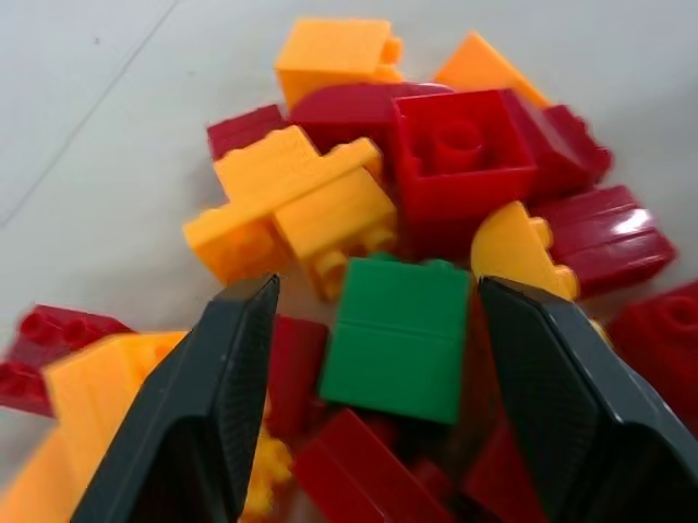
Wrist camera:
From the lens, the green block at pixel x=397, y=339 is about 0.104m away.
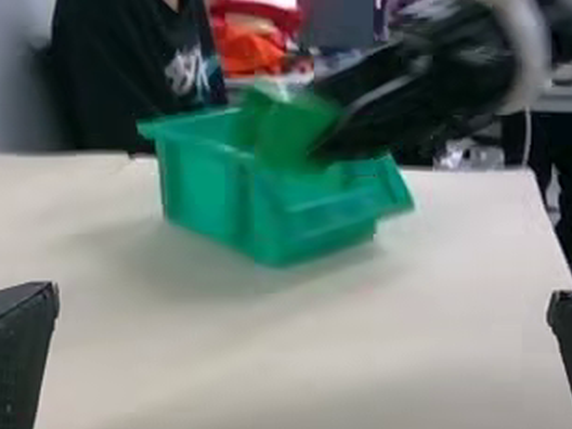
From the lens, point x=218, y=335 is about 0.390m away.
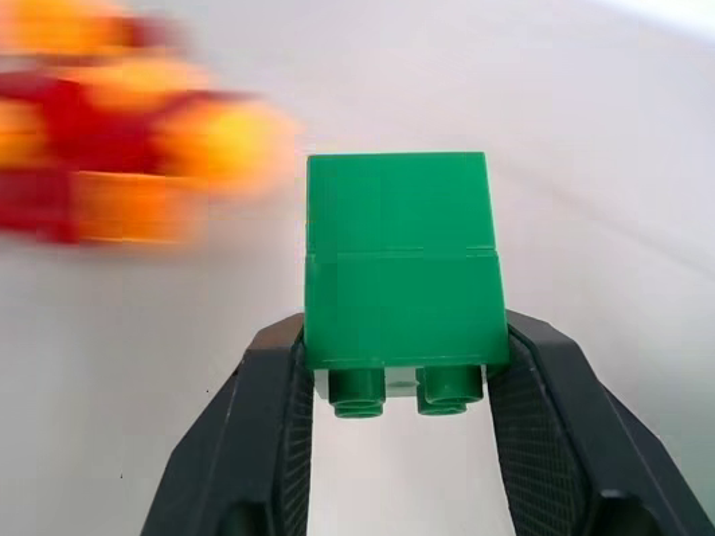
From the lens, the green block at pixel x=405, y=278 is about 0.087m away.
